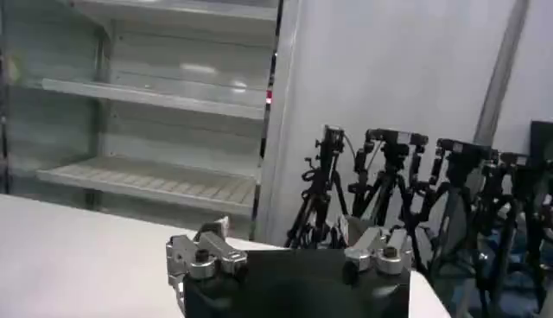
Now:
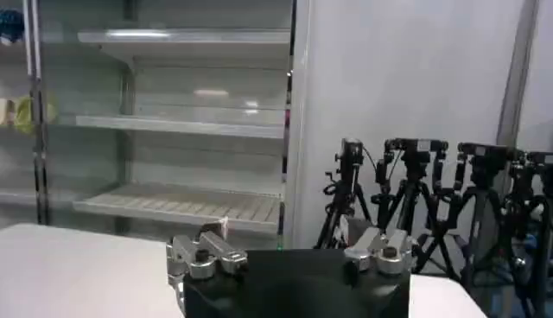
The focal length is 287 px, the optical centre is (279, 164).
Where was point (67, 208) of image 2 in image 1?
[30, 177]
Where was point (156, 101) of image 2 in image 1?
[135, 71]
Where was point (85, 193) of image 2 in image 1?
[51, 162]
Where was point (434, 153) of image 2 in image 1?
[413, 146]
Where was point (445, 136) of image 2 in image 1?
[426, 130]
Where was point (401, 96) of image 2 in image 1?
[387, 87]
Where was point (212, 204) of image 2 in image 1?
[187, 182]
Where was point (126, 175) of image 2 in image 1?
[98, 147]
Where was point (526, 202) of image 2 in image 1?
[495, 200]
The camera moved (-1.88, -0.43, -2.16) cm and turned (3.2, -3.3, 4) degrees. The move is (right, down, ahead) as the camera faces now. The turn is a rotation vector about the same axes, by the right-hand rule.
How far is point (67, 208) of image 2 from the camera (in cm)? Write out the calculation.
In image 1: (30, 177)
Lens distortion: small
With the camera's turn undone = (30, 177) rotated by (-3.2, 3.3, -4) degrees = (58, 208)
Disparity in x = 58 - 67 = -9 px, too small to triangulate
Estimated depth ~ 121.5 cm
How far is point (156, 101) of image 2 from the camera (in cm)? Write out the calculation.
In image 1: (135, 71)
Lens distortion: small
With the camera's turn undone = (135, 71) rotated by (-3.2, 3.3, -4) degrees = (152, 100)
Disparity in x = 152 - 156 = -4 px, too small to triangulate
Estimated depth ~ 152.5 cm
